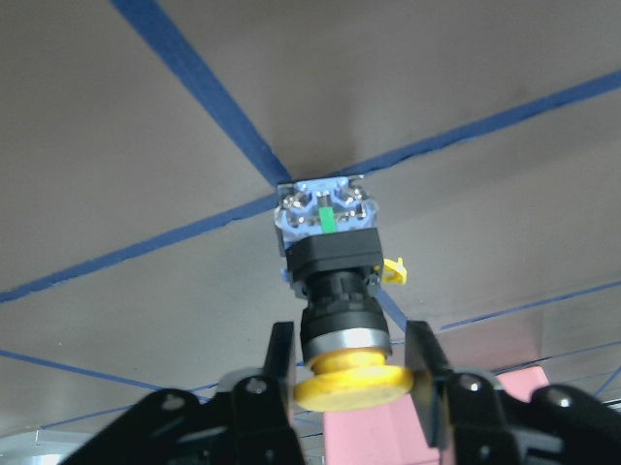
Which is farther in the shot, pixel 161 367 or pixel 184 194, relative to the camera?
pixel 161 367

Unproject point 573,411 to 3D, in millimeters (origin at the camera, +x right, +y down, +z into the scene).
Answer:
(54, 38, 96)

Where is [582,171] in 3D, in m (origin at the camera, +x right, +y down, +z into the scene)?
(0.121, -0.027, 0.207)

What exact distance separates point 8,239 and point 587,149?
0.249 metres

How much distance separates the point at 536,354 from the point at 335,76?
19.03 inches

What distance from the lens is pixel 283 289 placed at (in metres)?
0.272

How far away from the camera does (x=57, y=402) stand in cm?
42.0

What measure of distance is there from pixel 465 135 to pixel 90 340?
10.49 inches

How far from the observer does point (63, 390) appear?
392 millimetres

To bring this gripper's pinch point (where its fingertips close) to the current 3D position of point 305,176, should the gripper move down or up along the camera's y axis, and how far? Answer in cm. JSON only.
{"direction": "up", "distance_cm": 6.0}

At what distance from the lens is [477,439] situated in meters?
0.081

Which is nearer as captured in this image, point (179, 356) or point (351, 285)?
point (351, 285)

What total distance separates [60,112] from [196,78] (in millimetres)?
44

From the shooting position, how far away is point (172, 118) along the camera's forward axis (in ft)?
0.484

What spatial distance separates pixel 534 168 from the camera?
0.651ft

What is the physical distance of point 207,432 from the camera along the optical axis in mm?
101

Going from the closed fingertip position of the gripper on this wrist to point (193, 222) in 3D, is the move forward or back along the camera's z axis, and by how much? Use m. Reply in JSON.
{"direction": "forward", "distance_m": 0.040}

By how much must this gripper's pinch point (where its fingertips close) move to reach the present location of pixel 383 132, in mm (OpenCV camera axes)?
(13, -75, 7)

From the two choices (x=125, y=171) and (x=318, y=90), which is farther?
(x=125, y=171)

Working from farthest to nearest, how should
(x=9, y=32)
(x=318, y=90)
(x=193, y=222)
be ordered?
(x=193, y=222), (x=318, y=90), (x=9, y=32)

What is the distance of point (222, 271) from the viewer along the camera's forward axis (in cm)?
24.2

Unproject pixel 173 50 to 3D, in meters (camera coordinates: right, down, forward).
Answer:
(-0.041, -0.050, 0.127)

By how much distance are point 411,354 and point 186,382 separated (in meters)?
0.332

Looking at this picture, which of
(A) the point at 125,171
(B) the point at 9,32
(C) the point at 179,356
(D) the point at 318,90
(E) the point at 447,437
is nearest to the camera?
(E) the point at 447,437

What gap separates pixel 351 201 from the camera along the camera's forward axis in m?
0.161

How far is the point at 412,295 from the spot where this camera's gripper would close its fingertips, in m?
0.160

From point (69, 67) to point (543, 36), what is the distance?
140mm
